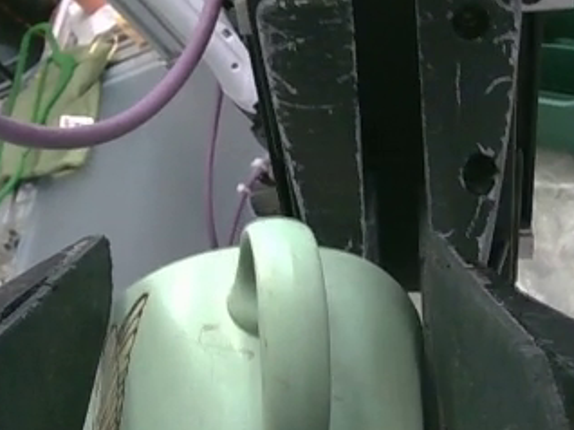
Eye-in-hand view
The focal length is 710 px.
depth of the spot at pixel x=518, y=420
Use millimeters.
85 mm
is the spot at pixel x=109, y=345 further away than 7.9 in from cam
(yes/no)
No
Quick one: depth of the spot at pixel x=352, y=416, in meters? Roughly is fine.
0.13 m
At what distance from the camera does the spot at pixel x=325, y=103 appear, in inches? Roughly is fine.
6 in
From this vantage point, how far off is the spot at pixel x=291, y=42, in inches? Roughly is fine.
6 in
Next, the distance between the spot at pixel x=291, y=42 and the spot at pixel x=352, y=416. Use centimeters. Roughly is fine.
8 cm
